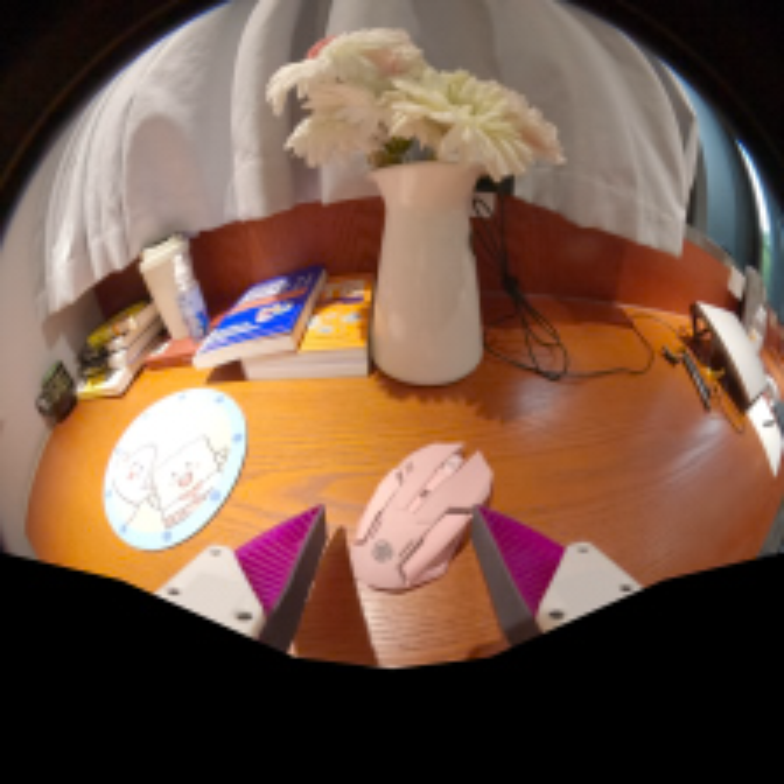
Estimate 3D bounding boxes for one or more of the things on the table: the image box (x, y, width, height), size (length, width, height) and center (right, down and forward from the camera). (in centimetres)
- pink computer mouse: [350, 444, 144, 148], [11.6, 6.3, 4.0], [2.1, 8.3, 19.3] cm

